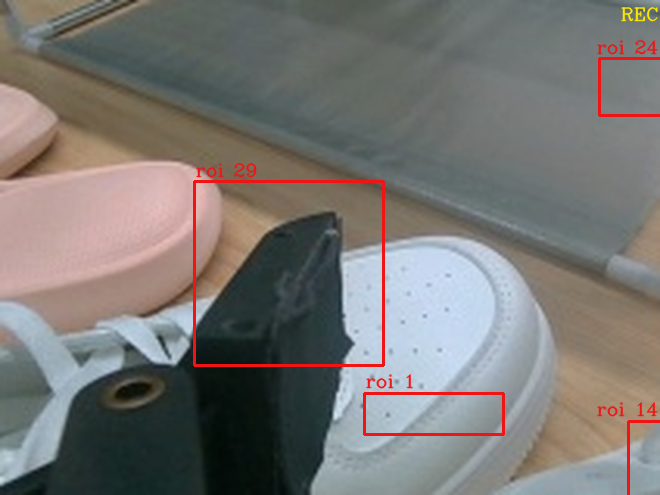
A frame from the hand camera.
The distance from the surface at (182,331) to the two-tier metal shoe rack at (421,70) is 28.2 cm.
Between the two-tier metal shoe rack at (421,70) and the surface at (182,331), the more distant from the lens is the two-tier metal shoe rack at (421,70).
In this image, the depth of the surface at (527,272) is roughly 28.4 cm.
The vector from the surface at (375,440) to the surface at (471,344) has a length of 4.0 cm.
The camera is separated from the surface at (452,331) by 19.8 cm.
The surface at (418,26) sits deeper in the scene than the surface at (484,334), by 26.7 cm.
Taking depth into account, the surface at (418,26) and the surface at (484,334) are 32.3 cm apart.
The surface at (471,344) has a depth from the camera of 19.5 cm.
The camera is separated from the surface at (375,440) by 17.8 cm.
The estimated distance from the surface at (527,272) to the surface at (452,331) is 10.0 cm.
